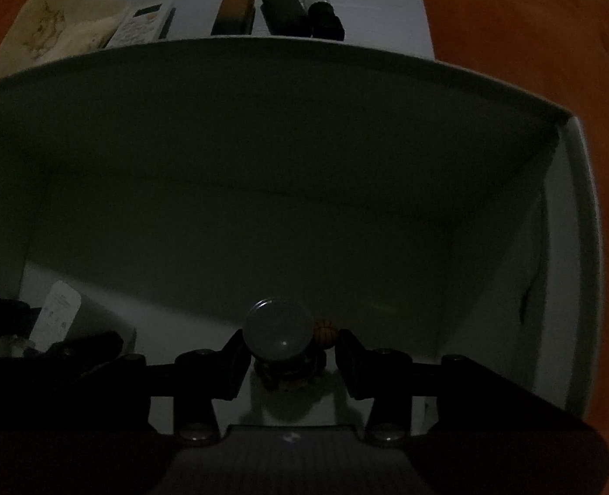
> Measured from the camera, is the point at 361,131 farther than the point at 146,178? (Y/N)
N.
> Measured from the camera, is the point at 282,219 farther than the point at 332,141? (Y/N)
Y.
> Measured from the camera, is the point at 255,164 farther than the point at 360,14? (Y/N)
N.
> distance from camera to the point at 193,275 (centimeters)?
From the lens, the point at 193,275 is about 20.9 centimeters away.
